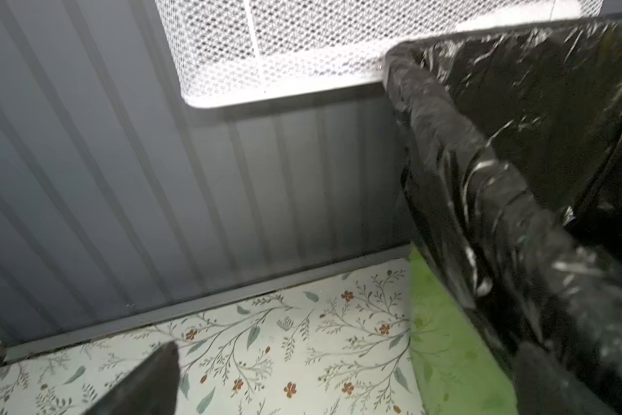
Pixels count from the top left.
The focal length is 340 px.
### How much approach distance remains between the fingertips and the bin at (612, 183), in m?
0.253

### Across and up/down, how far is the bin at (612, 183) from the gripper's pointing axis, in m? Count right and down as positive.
(0.292, 0.086)

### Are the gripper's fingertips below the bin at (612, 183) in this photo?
yes

